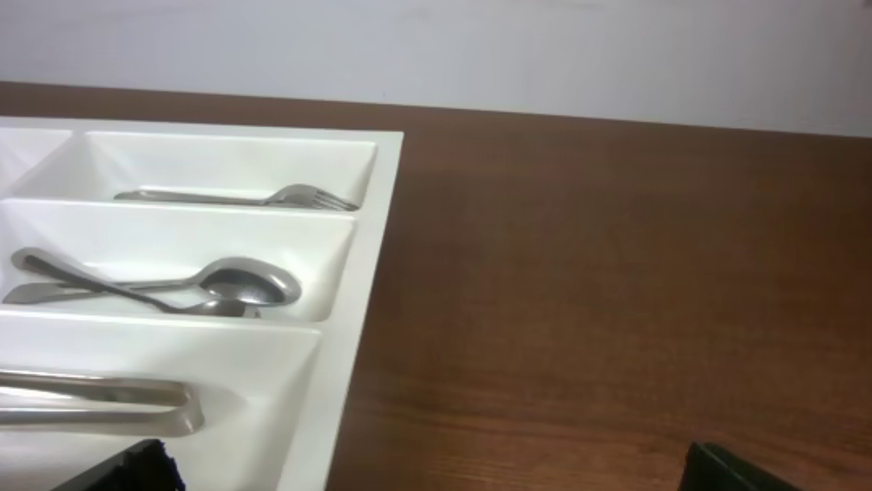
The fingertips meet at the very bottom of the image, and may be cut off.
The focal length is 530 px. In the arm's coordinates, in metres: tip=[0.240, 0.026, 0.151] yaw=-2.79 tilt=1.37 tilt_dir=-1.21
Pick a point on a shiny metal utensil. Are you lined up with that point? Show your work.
Shiny metal utensil: at (65, 387)
Spot straight below the gripper: below the image
Error right in the image ≈ -0.220 m
Error up in the image ≈ 0.152 m
Image right, in the arm's axes = (cos(yaw), sin(yaw)) = (cos(-2.79), sin(-2.79)) = (-0.939, -0.344)
Image up, in the arm's axes = (-sin(yaw), cos(yaw)) = (0.344, -0.939)
Move = error right × image right + error up × image up = -0.220 × (-0.939, -0.344) + 0.152 × (0.344, -0.939) = (0.259, -0.067) m
New position = tip + move = (0.240, 0.026) + (0.259, -0.067) = (0.499, -0.041) m
Distance to move = √(0.259² + (-0.067)²) = 0.268 m
Lined up (within 0.02 m)? 0.268 ≥ 0.02, so no
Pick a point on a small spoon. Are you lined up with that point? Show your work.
Small spoon: at (246, 278)
Spot straight below the gripper: below the image
Error right in the image ≈ -0.130 m
Error up in the image ≈ 0.233 m
Image right, in the arm's axes = (cos(yaw), sin(yaw)) = (cos(-2.79), sin(-2.79)) = (-0.939, -0.344)
Image up, in the arm's axes = (-sin(yaw), cos(yaw)) = (0.344, -0.939)
Move = error right × image right + error up × image up = -0.130 × (-0.939, -0.344) + 0.233 × (0.344, -0.939) = (0.202, -0.174) m
New position = tip + move = (0.240, 0.026) + (0.202, -0.174) = (0.442, -0.148) m
Distance to move = √(0.202² + (-0.174)²) = 0.267 m
Lined up (within 0.02 m)? 0.267 ≥ 0.02, so no
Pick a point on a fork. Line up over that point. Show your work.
Fork: at (301, 195)
Spot straight below the gripper: below the image
Error right in the image ≈ -0.110 m
Error up in the image ≈ 0.331 m
Image right, in the arm's axes = (cos(yaw), sin(yaw)) = (cos(-2.79), sin(-2.79)) = (-0.939, -0.344)
Image up, in the arm's axes = (-sin(yaw), cos(yaw)) = (0.344, -0.939)
Move = error right × image right + error up × image up = -0.110 × (-0.939, -0.344) + 0.331 × (0.344, -0.939) = (0.217, -0.273) m
New position = tip + move = (0.240, 0.026) + (0.217, -0.273) = (0.457, -0.247) m
Distance to move = √(0.217² + (-0.273)²) = 0.349 m
Lined up before moving (within 0.02 m)? 0.349 ≥ 0.02, so no
